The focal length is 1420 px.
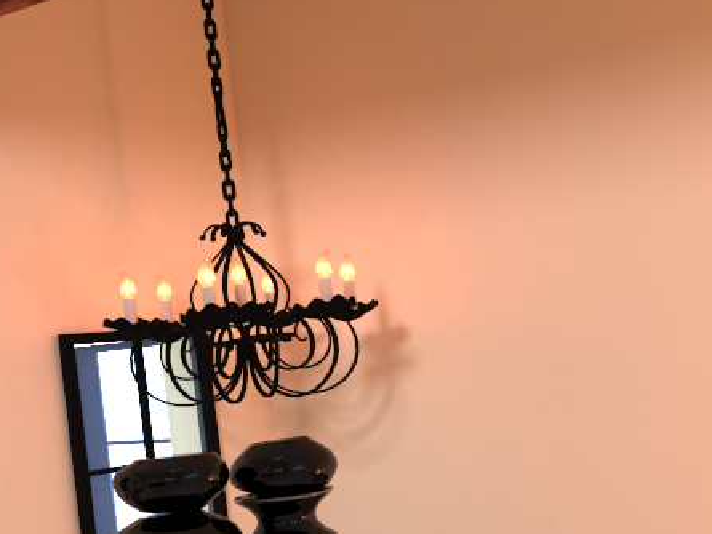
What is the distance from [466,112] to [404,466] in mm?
858

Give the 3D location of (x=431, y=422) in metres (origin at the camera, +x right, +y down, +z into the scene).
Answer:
(0.18, 0.37, 3.36)

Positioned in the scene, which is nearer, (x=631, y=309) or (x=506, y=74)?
(x=631, y=309)

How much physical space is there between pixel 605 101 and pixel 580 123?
0.08m

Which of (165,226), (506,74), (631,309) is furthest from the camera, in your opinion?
(165,226)

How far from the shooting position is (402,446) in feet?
11.2

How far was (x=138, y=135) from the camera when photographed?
3461mm

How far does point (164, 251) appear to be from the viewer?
3.47 m

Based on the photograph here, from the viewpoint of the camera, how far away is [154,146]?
350 centimetres

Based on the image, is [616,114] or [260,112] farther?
[260,112]

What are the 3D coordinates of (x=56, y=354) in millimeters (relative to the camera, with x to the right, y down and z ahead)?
(-663, 195, 3174)

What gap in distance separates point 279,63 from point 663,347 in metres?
1.28

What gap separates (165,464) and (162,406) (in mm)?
1923

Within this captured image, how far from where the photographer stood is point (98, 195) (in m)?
3.33

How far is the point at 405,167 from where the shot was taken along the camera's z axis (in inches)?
134

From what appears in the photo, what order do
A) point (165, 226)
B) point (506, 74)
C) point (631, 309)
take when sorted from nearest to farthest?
1. point (631, 309)
2. point (506, 74)
3. point (165, 226)

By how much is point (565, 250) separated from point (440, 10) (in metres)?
0.65

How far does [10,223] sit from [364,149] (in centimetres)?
86

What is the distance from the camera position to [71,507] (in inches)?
124

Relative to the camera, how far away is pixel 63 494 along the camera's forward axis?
3137 mm

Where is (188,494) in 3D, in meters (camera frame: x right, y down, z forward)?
(-0.18, 0.24, 1.48)

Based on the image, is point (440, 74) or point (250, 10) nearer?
point (440, 74)

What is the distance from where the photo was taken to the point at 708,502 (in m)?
2.92
